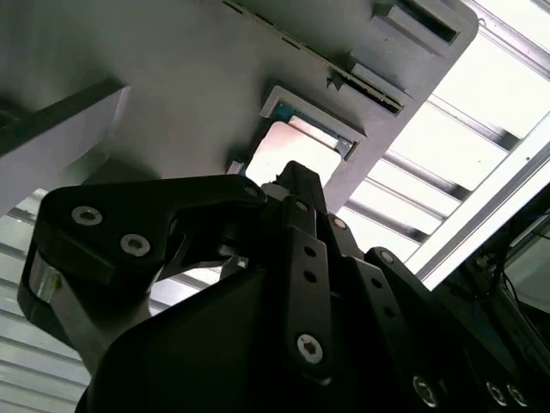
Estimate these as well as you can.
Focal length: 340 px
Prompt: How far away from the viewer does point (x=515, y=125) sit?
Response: 0.193 m

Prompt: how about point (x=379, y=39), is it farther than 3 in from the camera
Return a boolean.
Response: true

